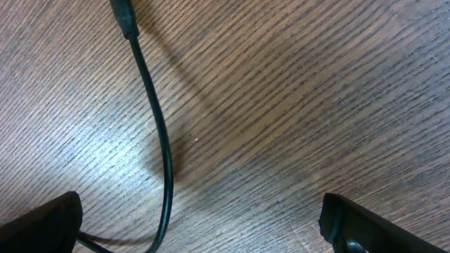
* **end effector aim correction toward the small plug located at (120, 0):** Left by 35 mm and up by 70 mm.
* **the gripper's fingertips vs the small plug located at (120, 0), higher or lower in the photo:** Lower.
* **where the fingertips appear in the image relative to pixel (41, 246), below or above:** Above.
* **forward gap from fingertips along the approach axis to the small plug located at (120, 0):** 40 mm.
